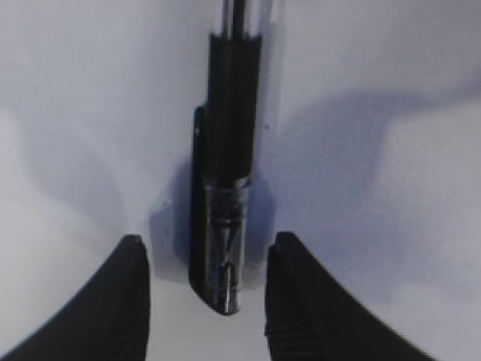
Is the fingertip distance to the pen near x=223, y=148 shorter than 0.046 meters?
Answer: yes
